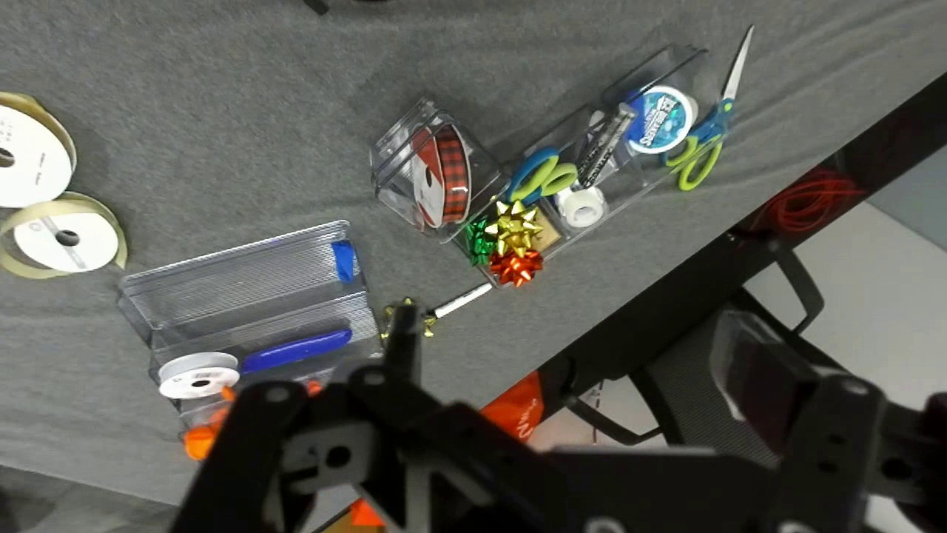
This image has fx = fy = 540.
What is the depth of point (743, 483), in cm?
8.9
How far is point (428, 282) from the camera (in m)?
0.719
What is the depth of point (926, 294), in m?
1.266
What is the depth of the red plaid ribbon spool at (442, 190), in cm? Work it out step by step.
Actual size ~ 8.5 cm
Opposite edges: (438, 130), (445, 223)
Apparent size = sqrt((445 - 438)**2 + (223 - 130)**2) = 93 px
Depth = focal length * actual size / apparent size = 540 * 8.5 / 93 = 49.4 cm
